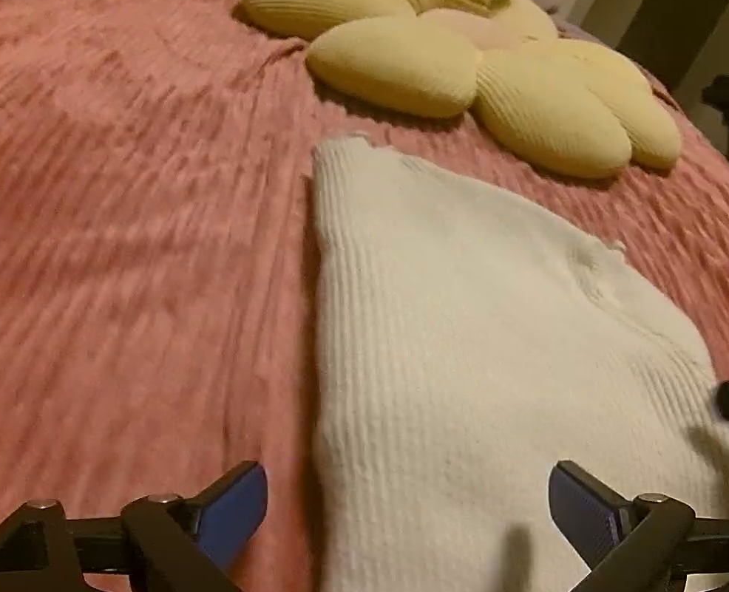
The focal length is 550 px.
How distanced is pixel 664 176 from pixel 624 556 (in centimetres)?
59.5

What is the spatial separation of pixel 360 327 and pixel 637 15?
409.3 centimetres

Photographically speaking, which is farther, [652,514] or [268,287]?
[268,287]

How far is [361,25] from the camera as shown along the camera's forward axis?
444 millimetres

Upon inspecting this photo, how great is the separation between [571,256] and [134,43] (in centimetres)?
41.9

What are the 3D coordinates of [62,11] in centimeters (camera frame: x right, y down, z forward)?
(-32.2, -30.4, 46.5)

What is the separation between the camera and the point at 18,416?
187 mm

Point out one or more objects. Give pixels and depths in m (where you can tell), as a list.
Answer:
- pink bedspread (33,216): 0.275 m
- cream ribbed knit garment (477,351)
- yellow flower-shaped cushion (463,32)

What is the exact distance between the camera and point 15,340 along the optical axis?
215mm

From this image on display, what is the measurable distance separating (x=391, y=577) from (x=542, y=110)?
0.414 meters

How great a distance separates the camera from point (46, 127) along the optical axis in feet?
1.066

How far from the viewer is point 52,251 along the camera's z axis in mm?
262

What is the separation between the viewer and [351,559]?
0.157 m

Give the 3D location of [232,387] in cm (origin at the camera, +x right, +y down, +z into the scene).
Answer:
(-5.6, 3.8, 22.6)

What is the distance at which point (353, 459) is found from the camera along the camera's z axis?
181mm

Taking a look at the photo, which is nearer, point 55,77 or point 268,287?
point 268,287

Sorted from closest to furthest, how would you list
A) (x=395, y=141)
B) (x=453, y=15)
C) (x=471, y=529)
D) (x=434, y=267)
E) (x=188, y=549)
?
(x=188, y=549) < (x=471, y=529) < (x=434, y=267) < (x=395, y=141) < (x=453, y=15)

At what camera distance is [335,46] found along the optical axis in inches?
17.16
